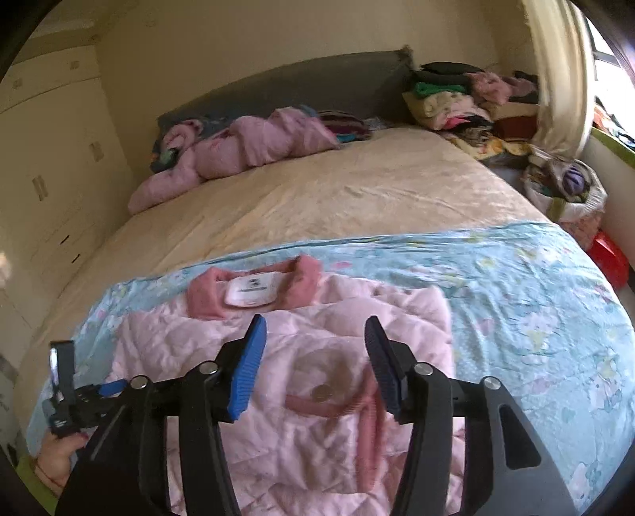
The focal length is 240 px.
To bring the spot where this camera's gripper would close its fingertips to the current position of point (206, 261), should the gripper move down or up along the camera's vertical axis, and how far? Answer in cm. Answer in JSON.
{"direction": "up", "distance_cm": 3.7}

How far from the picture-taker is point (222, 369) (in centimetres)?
7.7

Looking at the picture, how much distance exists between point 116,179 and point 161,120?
83.6 cm

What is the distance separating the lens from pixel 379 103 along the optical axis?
140.6 centimetres

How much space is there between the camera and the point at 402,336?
234 mm

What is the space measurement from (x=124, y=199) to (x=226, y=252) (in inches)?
91.71

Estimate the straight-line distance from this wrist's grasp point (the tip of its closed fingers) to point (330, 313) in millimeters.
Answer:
154

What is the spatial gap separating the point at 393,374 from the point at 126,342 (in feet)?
1.284

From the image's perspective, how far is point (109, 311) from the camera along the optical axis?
46.8 centimetres

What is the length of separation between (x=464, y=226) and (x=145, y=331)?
24.05 inches

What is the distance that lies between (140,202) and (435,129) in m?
1.796

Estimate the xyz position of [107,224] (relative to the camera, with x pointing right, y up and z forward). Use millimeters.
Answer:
(-2014, 360, 1698)

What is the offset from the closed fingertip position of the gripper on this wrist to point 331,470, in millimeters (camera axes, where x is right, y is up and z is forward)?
(12, -125, 7)

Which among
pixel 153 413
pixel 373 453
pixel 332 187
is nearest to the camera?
pixel 153 413

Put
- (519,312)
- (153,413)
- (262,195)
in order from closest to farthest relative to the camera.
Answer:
(153,413)
(519,312)
(262,195)

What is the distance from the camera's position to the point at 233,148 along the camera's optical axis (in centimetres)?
110.8

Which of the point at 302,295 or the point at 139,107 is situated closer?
the point at 302,295

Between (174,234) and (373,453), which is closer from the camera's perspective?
(373,453)

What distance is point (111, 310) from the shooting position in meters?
0.470

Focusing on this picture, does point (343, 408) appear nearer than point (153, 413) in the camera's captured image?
No

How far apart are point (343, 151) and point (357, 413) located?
1091 millimetres

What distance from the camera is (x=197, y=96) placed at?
5.140 feet

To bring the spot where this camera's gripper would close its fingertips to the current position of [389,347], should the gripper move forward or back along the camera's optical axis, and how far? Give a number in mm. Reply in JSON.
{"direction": "back", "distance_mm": 41}

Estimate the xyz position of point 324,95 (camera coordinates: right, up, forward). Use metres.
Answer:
(0.062, 1.163, 1.414)

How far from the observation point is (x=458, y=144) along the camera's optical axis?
41.06 inches

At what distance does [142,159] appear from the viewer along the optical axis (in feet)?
6.206

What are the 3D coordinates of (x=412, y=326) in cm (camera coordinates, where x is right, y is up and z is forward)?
(10.4, -6.9, 24.1)
